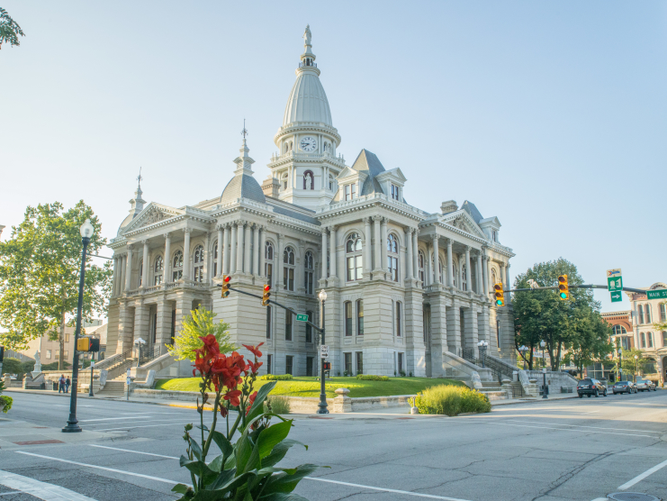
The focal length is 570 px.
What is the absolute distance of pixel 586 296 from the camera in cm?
6394

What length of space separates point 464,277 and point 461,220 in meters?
7.11

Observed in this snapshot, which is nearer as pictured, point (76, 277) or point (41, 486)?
point (41, 486)

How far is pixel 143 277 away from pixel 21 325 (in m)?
13.9

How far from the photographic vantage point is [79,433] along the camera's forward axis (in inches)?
674

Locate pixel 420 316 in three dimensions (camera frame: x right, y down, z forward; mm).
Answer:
(7788, 5899, 50675)

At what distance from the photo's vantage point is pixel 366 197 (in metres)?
49.6

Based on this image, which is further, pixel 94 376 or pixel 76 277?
pixel 76 277

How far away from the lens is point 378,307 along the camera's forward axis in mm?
47072

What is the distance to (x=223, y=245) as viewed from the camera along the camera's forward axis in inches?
1977

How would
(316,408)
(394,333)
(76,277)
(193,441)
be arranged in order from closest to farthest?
1. (193,441)
2. (316,408)
3. (394,333)
4. (76,277)

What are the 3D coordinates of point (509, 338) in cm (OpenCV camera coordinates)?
(2017, 1008, 6530)

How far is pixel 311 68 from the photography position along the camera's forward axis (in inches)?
2970

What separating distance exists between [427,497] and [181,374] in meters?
43.6

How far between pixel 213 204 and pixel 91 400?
2450 cm

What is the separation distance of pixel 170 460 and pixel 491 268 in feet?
196

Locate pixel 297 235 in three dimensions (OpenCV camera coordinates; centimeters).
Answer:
(-352, -146, 5555)

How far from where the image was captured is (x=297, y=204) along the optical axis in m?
70.9

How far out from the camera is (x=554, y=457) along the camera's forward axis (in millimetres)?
12864

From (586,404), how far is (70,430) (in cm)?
3198

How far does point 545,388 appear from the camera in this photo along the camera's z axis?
1884 inches

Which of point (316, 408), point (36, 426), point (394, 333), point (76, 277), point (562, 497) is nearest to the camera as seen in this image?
point (562, 497)

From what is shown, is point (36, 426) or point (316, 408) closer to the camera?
point (36, 426)
